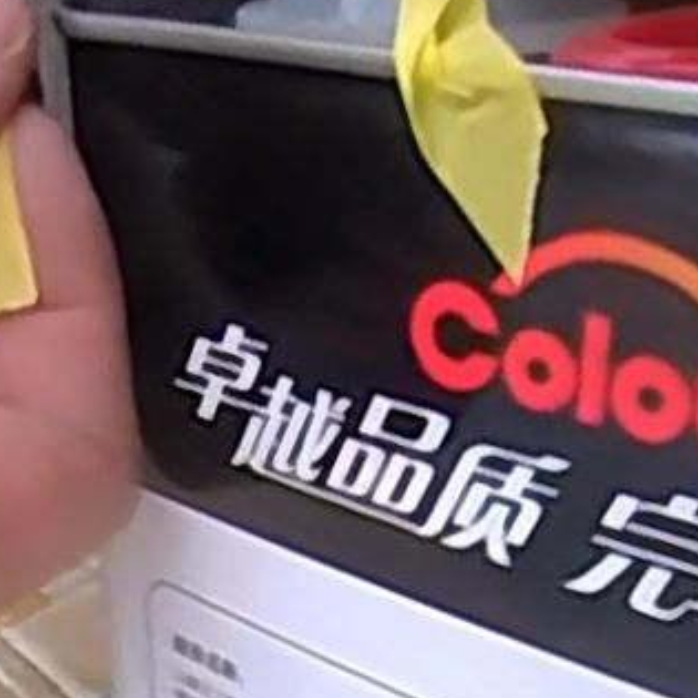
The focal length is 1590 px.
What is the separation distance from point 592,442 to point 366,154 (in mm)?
84

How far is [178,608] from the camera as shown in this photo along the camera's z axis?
7.85 inches

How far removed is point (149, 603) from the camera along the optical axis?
0.670 ft

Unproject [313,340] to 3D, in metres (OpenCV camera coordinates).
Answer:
(-0.005, -0.001, 0.217)

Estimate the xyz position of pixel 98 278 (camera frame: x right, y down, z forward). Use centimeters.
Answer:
(-2.9, -0.8, 18.4)

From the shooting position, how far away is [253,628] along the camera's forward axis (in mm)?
188

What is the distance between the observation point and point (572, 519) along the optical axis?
154mm

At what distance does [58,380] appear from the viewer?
181mm

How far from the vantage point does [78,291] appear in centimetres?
18.4

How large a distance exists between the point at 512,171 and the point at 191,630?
0.079 metres

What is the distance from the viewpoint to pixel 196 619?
0.197 m

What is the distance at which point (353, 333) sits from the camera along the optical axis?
0.216 metres

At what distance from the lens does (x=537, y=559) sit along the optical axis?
0.157 meters

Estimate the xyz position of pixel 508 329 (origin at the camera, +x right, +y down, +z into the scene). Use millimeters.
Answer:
(15, -2, 154)
